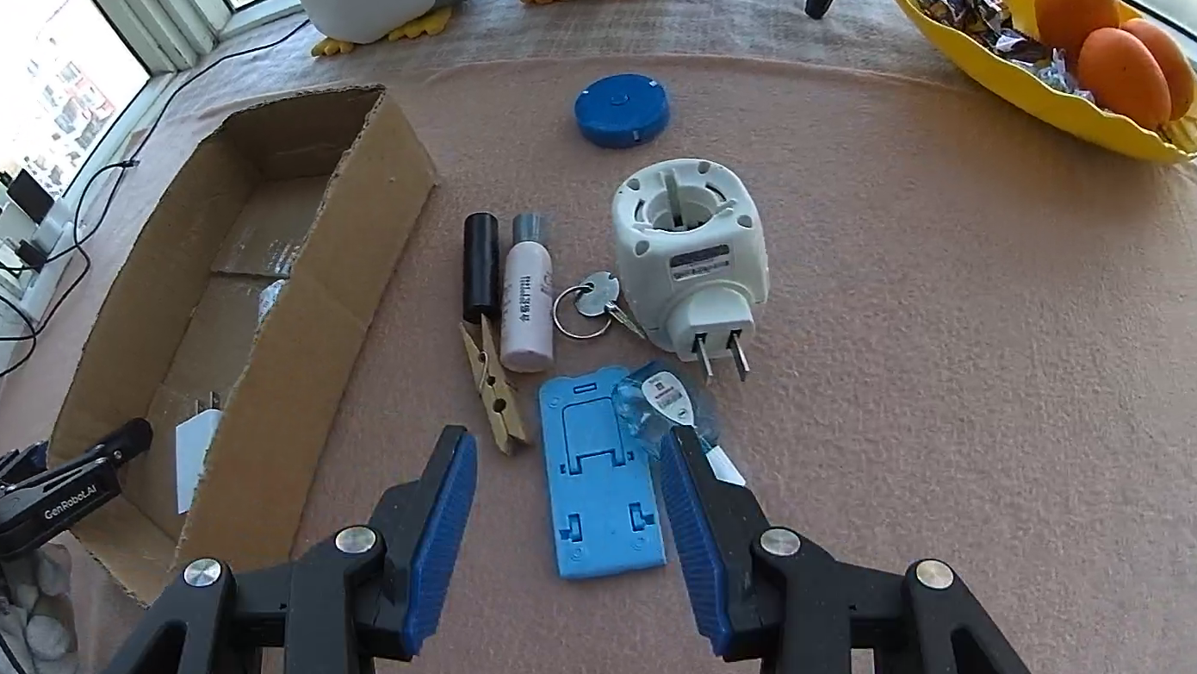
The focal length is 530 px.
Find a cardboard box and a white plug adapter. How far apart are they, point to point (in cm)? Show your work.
Cardboard box: at (358, 256), depth ≈ 22.2 cm
White plug adapter: at (689, 246), depth ≈ 16.4 cm
Gap across the image ≈ 13.0 cm
Depth gap = 22.2 - 16.4 = 5.8 cm
Total distance = sqrt(gap across the image^2 + depth gap^2) = sqrt(13.0^2 + 5.8^2) = 14.2 cm
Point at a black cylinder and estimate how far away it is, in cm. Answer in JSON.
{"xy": [481, 263], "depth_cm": 22.9}
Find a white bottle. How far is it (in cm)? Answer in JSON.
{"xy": [529, 307], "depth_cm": 20.6}
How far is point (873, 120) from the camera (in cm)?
23.6
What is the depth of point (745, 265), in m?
0.17
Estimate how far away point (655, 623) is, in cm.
15.4
